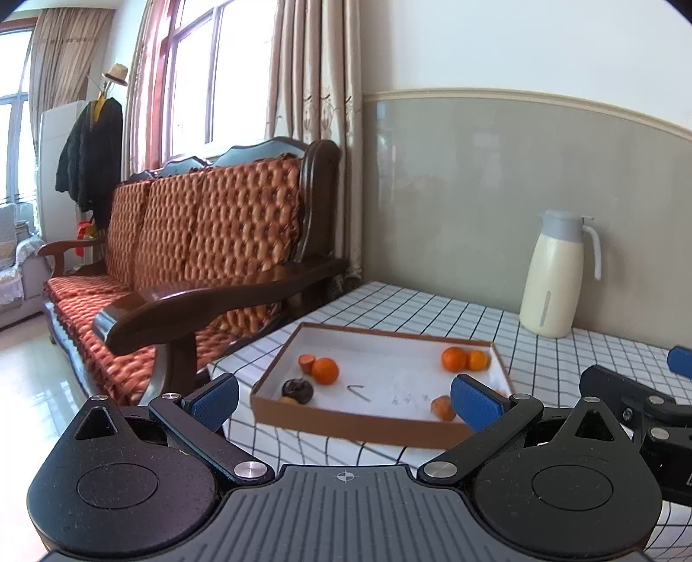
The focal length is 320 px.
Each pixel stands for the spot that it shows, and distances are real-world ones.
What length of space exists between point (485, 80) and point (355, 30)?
15.95 inches

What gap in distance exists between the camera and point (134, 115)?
4.586 ft

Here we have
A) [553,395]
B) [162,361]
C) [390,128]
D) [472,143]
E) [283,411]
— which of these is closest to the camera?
[283,411]

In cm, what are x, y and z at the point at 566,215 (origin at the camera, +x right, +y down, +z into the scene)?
(45.1, -17.3, 53.5)

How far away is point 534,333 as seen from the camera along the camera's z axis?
2.071 feet

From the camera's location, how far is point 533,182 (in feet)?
2.152

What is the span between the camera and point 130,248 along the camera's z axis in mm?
1341

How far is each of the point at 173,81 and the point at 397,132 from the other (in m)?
1.645

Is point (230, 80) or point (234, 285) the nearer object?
point (234, 285)

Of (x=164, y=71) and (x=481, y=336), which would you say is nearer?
(x=481, y=336)

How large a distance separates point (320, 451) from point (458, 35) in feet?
3.305

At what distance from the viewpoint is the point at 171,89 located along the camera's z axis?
1.469 m

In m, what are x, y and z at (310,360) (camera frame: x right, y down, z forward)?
(-0.053, 0.090, 0.474)

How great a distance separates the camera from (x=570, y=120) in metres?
0.550

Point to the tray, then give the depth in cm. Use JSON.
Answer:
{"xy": [358, 425], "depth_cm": 35.1}

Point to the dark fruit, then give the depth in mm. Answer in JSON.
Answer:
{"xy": [297, 391], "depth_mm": 405}

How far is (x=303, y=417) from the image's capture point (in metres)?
0.360

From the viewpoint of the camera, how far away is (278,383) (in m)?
0.436

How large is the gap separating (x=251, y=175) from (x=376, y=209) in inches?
15.45
